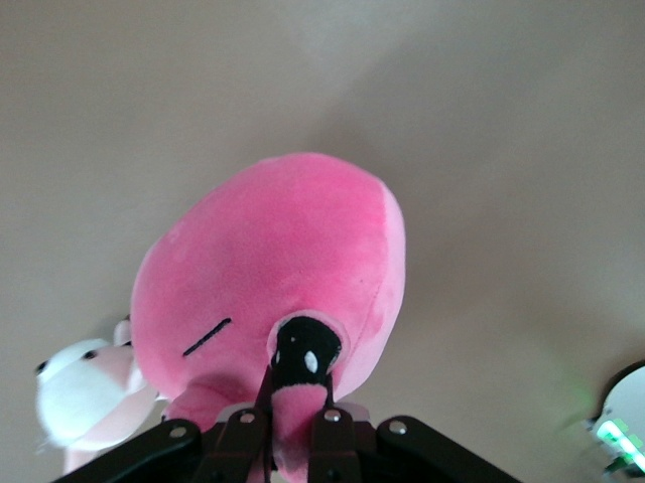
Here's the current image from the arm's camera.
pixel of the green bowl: Not in this picture
the surface at (500, 232) distance from viewpoint: 47.2 cm
toy pixel: (281, 262)
